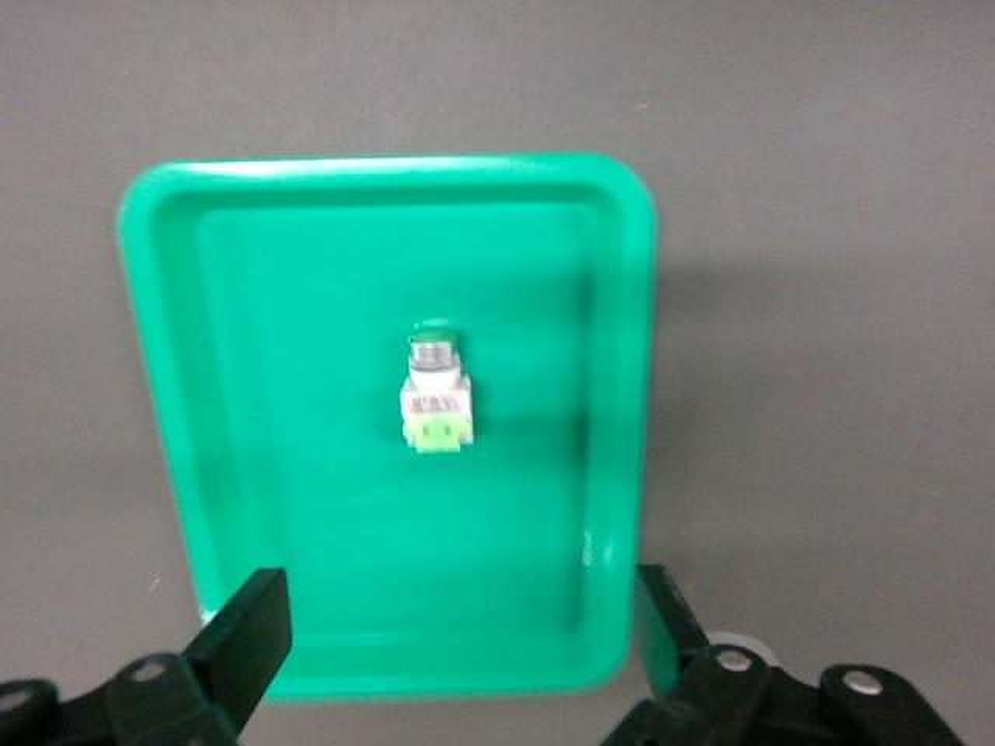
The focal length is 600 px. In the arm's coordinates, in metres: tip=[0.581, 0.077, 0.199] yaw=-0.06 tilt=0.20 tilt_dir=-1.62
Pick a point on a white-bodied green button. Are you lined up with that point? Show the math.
White-bodied green button: at (434, 398)
Spot straight below the gripper: (482, 389)
Offset right in the image ≈ -0.025 m
Offset up in the image ≈ 0.004 m
Image right, in the arm's axes = (cos(yaw), sin(yaw)) = (cos(-0.06), sin(-0.06)) = (0.998, -0.060)
Image up, in the arm's axes = (-sin(yaw), cos(yaw)) = (0.060, 0.998)
Move = offset right · image right + offset up · image up = -0.025 · (0.998, -0.060) + 0.004 · (0.060, 0.998) = (-0.025, 0.005) m
Goal = tip + move = (0.581, 0.077) + (-0.025, 0.005) = (0.556, 0.082) m
Length of the move = √((-0.025)² + 0.005²) = 0.025 m
Lined up (within 0.02 m)? 0.025 ≥ 0.02, so no
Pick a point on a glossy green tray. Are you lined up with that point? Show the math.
Glossy green tray: at (164, 403)
Spot straight below the gripper: (482, 389)
Offset right in the image ≈ -0.172 m
Offset up in the image ≈ 0.006 m, ignoring height (the point only appears below the landing spot because of the viewpoint)
Image right, in the arm's axes = (cos(yaw), sin(yaw)) = (cos(-0.06), sin(-0.06)) = (0.998, -0.060)
Image up, in the arm's axes = (-sin(yaw), cos(yaw)) = (0.060, 0.998)
Move = offset right · image right + offset up · image up = -0.172 · (0.998, -0.060) + 0.006 · (0.060, 0.998) = (-0.171, 0.016) m
Goal = tip + move = (0.581, 0.077) + (-0.171, 0.016) = (0.410, 0.093) m
Length of the move = √((-0.171)² + 0.016²) = 0.172 m
Lined up (within 0.02 m)? 0.172 ≥ 0.02, so no
